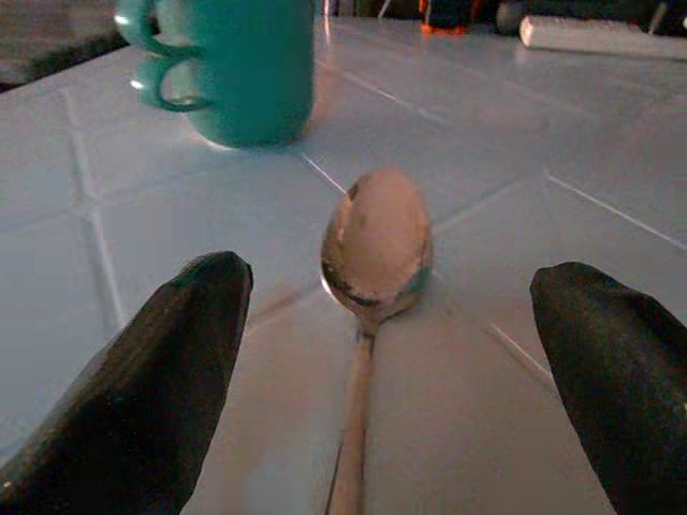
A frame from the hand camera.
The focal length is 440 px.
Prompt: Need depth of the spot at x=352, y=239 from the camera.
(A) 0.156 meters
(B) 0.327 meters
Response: A

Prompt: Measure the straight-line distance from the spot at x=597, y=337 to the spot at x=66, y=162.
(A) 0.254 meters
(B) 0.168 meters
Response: A

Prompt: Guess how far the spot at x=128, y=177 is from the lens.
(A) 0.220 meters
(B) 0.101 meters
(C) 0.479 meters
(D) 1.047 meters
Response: A

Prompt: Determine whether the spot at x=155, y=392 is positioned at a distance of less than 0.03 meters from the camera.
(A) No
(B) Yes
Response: A

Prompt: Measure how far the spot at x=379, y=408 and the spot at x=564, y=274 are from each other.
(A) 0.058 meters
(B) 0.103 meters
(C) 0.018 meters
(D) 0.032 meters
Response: A

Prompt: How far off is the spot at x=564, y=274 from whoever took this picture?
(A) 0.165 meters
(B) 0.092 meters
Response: B

